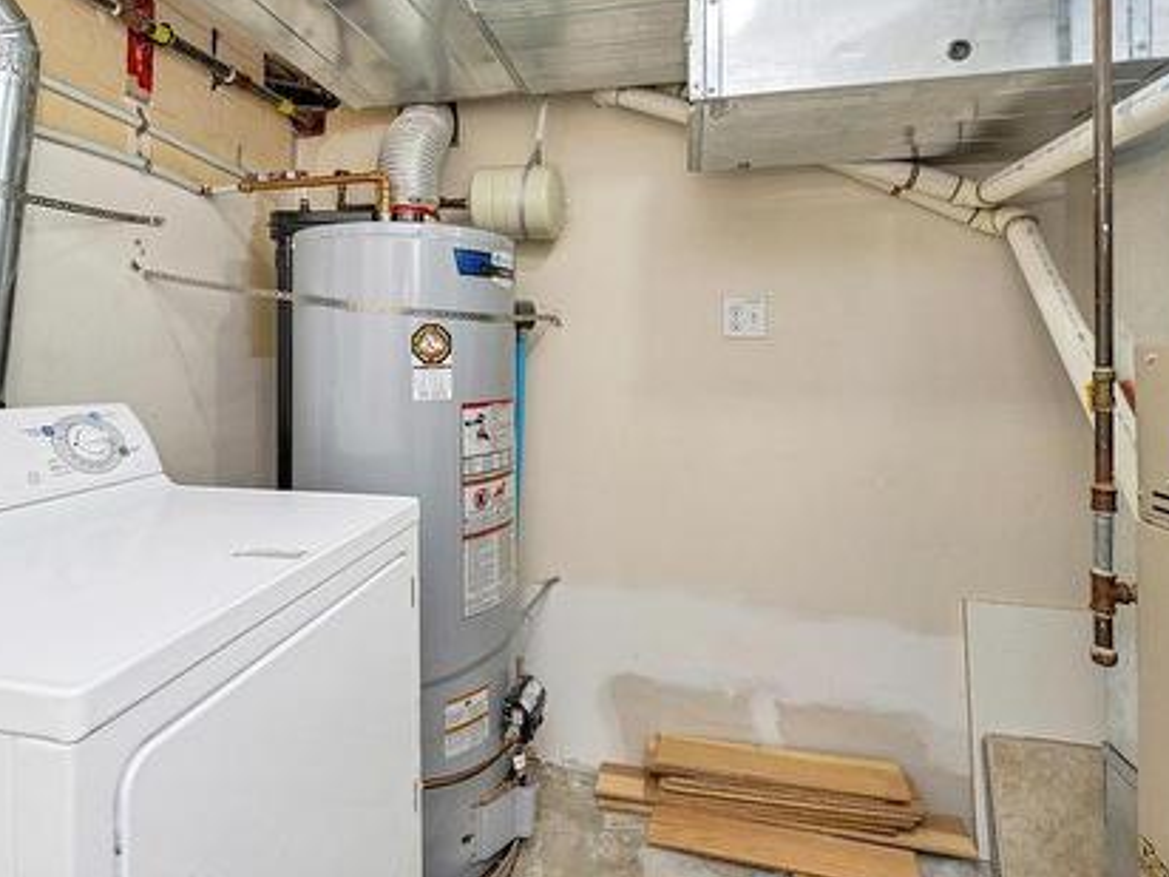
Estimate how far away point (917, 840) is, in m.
1.78
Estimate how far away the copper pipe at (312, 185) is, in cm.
176.4
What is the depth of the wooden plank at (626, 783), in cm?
200.4
